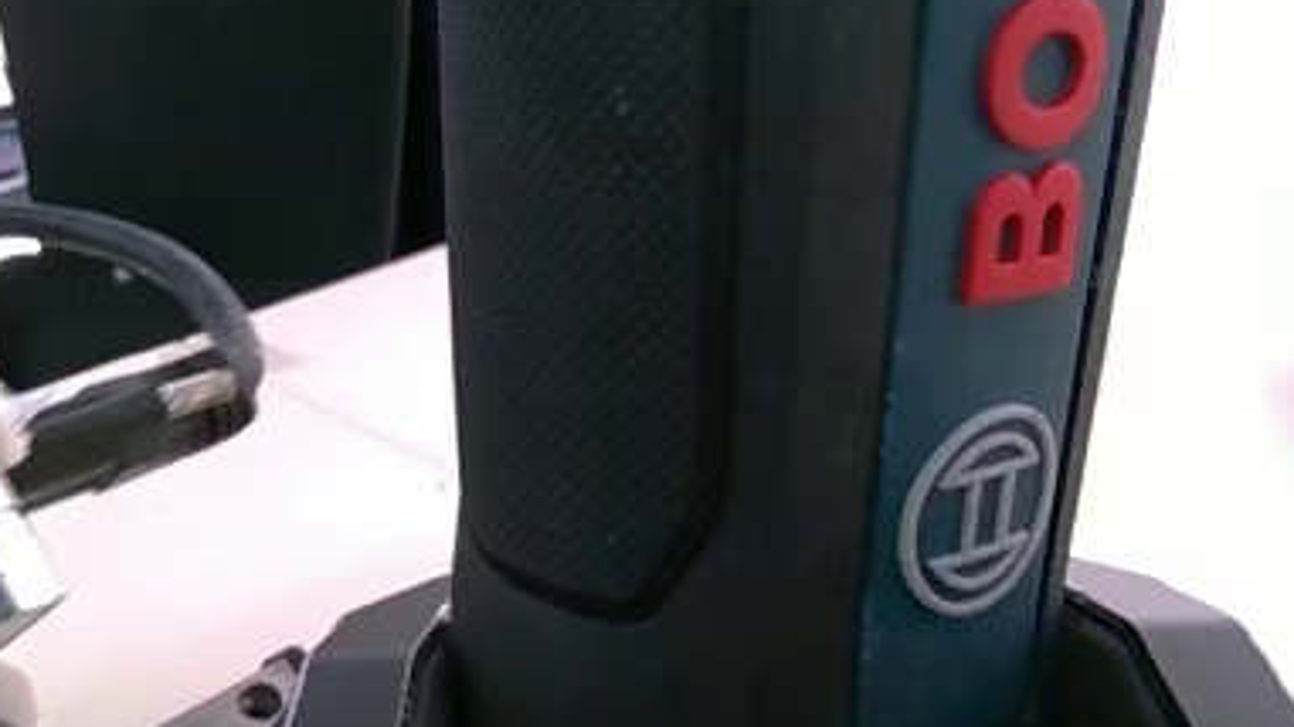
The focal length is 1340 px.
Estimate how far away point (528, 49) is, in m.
0.064
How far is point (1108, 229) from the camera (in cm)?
6.7
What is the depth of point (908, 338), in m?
0.063
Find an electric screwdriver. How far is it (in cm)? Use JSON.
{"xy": [799, 25], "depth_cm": 5.8}
